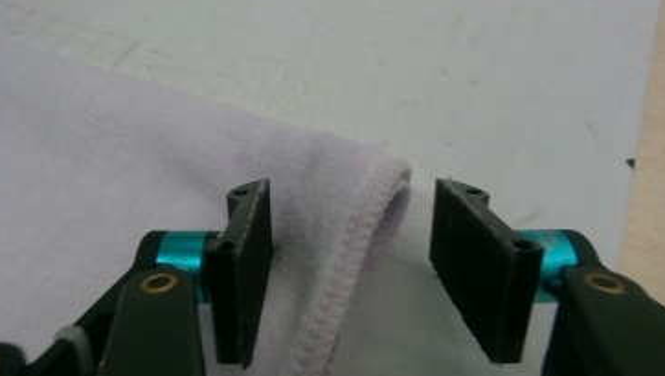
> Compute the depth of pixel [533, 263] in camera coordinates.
6.7 centimetres.
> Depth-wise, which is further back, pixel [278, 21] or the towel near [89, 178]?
Pixel [278, 21].
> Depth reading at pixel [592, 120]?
13.5 centimetres.
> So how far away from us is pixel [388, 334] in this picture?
10.1 centimetres.
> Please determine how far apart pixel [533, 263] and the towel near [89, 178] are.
12.8 centimetres.
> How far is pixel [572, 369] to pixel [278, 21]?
16.8 centimetres.
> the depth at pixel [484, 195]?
8.8 centimetres.
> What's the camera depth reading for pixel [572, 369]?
6.5 centimetres.
